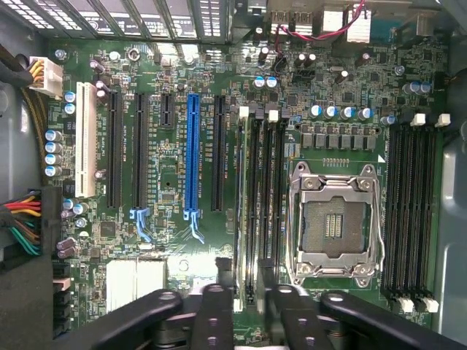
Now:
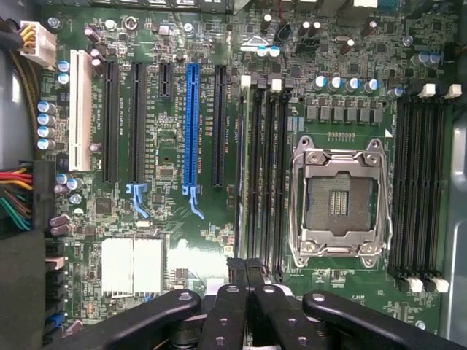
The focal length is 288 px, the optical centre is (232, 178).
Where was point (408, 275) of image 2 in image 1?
[400, 296]
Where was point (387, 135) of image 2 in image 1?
[379, 160]
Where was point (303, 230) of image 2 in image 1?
[299, 252]
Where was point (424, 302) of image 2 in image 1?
[415, 320]
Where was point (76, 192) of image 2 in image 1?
[82, 216]
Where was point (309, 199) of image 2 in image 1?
[305, 222]
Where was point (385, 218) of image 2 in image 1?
[378, 240]
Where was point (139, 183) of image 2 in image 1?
[141, 208]
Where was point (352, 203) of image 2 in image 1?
[346, 226]
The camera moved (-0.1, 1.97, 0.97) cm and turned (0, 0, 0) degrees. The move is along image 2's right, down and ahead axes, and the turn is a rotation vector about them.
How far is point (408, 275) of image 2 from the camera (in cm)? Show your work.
Same point in image 1: (400, 296)
Lens distortion: small
Without the rotation = (400, 296) rotated by (0, 0, 0) degrees = (400, 296)
Disparity in y = 296 − 275 = 21 px
Pixels from centre = 296 − 178 = 118 px
Depth = (focal length × move down − pixels from centre × move ahead) ÷ disparity = (288 × 1.97 − 118 × 0.97) ÷ 21 = (567.36 − 114.46) ÷ 21 = 452.9 ÷ 21 = 21.6 cm
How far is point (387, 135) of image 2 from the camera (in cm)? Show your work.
Same point in image 1: (379, 160)
Lens distortion: small
Without the rotation = (379, 160) rotated by (0, 0, 0) degrees = (379, 160)
Disparity in y = 160 − 135 = 25 px
Pixels from centre = 160 − 178 = -18 px
Depth = (focal length × move down − pixels from centre × move ahead) ÷ disparity = (288 × 1.97 − (-18) × 0.97) ÷ 25 = (567.36 − (-17.46)) ÷ 25 = 584.82 ÷ 25 = 23.4 cm
